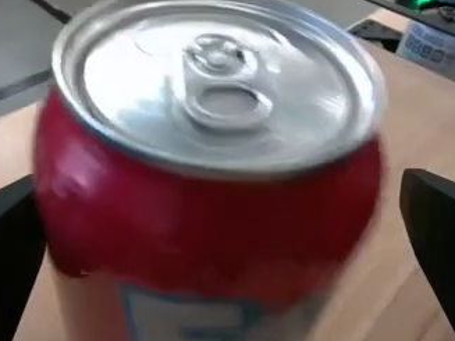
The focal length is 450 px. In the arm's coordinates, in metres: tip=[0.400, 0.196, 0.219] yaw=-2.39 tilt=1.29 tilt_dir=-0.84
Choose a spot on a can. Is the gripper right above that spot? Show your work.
Can: at (214, 141)
Spot straight below the gripper: (225, 195)
Error right in the picture ≈ -0.008 m
Error up in the picture ≈ -0.026 m (as if seen from straight overhead; perspective puts the point's pixel above the landing spot)
Picture right, in the arm's axes = (cos(yaw), sin(yaw)) = (cos(-2.39), sin(-2.39)) = (-0.731, -0.683)
Picture up, in the arm's axes = (-sin(yaw), cos(yaw)) = (0.683, -0.731)
Move = error right × picture right + error up × picture up = -0.008 × (-0.731, -0.683) + (-0.026) × (0.683, -0.731) = (-0.012, 0.024) m
Goal = tip + move = (0.400, 0.196) + (-0.012, 0.024) = (0.388, 0.220) m
Distance to move = √((-0.012)² + 0.024²) = 0.027 m
Lined up (within 0.02 m)? 0.027 ≥ 0.02, so no
